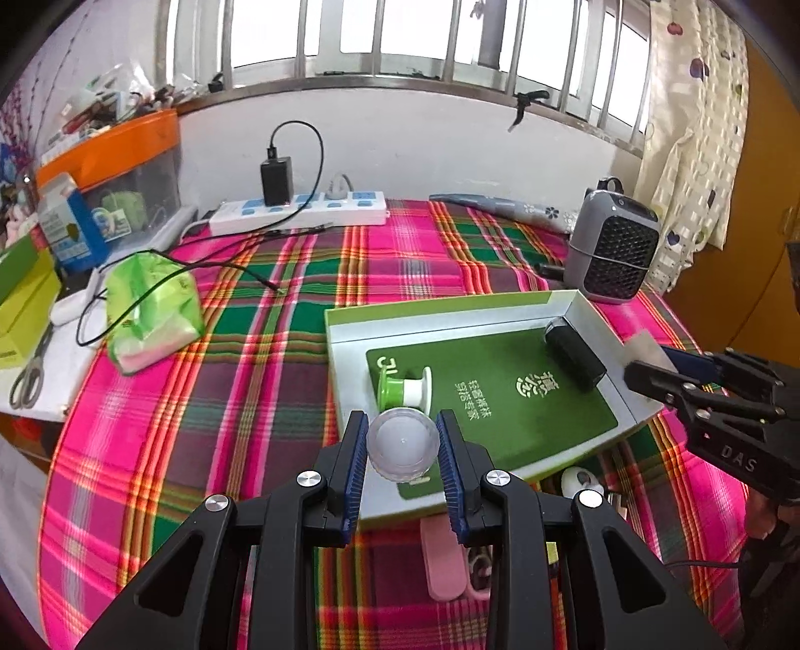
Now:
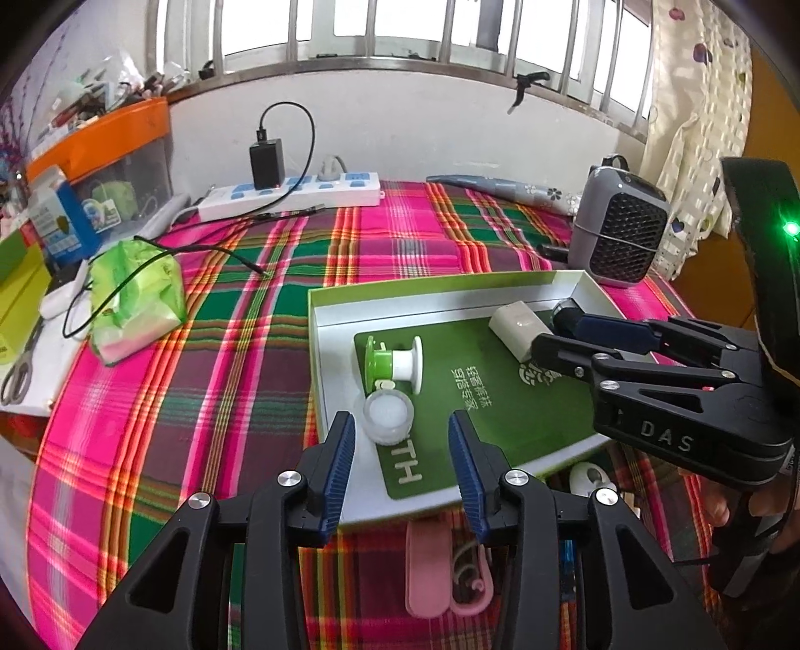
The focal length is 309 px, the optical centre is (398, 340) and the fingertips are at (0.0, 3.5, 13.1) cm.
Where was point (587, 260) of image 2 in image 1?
[581, 279]
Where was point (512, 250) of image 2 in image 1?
[511, 270]
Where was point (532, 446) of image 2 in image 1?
[526, 452]
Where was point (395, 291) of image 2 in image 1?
[406, 311]
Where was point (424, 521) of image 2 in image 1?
[436, 517]
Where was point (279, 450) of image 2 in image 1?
[300, 456]
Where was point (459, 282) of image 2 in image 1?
[464, 302]
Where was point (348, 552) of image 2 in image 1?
[365, 546]
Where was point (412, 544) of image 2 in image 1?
[427, 537]
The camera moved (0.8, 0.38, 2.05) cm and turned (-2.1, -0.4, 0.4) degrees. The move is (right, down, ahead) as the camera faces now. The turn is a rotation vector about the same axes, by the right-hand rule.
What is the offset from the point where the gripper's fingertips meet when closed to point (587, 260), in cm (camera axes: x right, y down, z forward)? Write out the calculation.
Match in image 1: (581, 279)
Lens distortion: too large to triangulate
Estimated depth ≈ 27.1 cm
Right of the camera ≈ 19.6 cm
Down from the camera ≈ -8.3 cm
From the fingertips = (right, down, depth) - fingertips = (19.6, -8.3, 27.1) - (0.0, 3.5, 13.1) = (19.6, -11.8, 14.0) cm
Would the fingertips close on that exact spot? no
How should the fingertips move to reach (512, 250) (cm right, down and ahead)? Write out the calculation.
Match in image 1: (511, 270)
Lens distortion: small
Corrected for the turn = (511, 270) rotated by (2.1, 0.4, -0.4) degrees = (514, 257)
Parallax in y = 257 - 250 = 7 px, too small to triangulate
Estimated depth ≈ 30.5 cm
Right of the camera ≈ 12.2 cm
Down from the camera ≈ -9.6 cm
From the fingertips = (right, down, depth) - fingertips = (12.2, -9.6, 30.5) - (0.0, 3.5, 13.1) = (12.2, -13.1, 17.4) cm
Would the fingertips close on that exact spot? no
